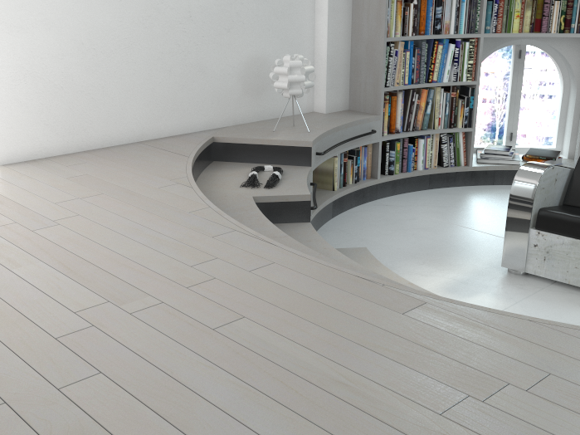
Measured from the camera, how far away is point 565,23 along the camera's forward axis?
610 cm

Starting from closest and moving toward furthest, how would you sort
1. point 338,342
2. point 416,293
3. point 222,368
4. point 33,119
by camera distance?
1. point 222,368
2. point 338,342
3. point 416,293
4. point 33,119

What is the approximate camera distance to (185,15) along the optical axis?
193 inches

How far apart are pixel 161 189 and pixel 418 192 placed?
3.02 metres

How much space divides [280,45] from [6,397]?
4.10 meters

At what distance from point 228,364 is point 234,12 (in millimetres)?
3619

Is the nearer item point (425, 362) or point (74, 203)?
point (425, 362)

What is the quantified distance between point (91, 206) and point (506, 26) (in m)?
4.08

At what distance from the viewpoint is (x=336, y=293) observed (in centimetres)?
256

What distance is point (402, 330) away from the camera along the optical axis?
230 centimetres

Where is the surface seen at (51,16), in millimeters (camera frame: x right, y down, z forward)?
(-1392, -1172, 4265)

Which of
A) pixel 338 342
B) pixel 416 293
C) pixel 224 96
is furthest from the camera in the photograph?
pixel 224 96

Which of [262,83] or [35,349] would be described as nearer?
[35,349]

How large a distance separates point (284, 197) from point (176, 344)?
7.21ft

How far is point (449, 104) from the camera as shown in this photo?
6214 mm

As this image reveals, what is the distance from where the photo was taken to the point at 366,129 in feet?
18.8

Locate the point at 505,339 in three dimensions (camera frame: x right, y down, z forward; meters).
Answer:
(0.65, 0.37, 2.24)

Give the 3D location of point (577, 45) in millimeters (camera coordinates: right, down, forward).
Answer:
(2460, -1471, 6378)

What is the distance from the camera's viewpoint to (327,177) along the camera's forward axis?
18.5 feet

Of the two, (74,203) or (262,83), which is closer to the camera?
(74,203)

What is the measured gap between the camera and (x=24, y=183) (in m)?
3.88

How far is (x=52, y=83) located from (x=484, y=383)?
331 centimetres

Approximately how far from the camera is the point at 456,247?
498cm
